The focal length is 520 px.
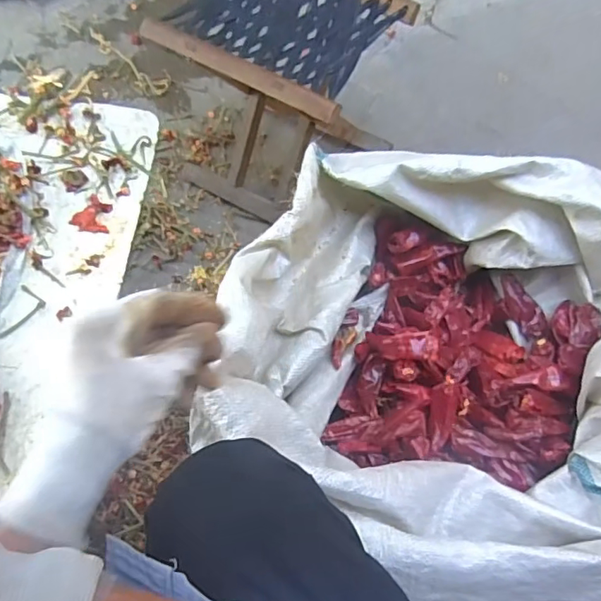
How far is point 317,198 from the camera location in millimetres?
645

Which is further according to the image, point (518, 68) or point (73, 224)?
point (518, 68)

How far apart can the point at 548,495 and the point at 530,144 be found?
0.81 metres

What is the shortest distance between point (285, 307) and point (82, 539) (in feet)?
1.31

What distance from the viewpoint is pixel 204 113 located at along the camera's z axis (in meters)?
1.11

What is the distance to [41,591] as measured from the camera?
0.660 feet

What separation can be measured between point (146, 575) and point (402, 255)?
1.702 feet

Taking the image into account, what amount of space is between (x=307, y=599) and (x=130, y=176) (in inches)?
21.26

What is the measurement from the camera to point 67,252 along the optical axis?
60.7cm

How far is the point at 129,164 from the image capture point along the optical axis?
669 millimetres

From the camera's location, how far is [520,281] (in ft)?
2.27

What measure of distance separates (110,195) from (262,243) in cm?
19.6

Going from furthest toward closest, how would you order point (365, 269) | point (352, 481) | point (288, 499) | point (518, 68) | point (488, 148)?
point (518, 68)
point (488, 148)
point (365, 269)
point (352, 481)
point (288, 499)

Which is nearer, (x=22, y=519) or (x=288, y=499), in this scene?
(x=22, y=519)

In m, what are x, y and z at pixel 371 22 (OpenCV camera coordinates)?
(0.102, -0.395, 0.805)

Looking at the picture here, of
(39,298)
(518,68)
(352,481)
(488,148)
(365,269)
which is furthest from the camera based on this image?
(518,68)

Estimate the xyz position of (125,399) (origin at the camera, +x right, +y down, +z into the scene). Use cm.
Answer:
(-9.7, 5.5, 28.5)

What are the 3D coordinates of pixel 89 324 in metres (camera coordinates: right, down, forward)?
(-0.118, 0.014, 0.293)

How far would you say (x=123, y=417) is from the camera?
0.28 meters

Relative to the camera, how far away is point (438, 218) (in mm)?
652

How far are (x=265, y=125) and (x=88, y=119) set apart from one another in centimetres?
48.7

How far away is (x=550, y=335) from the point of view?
0.65 metres
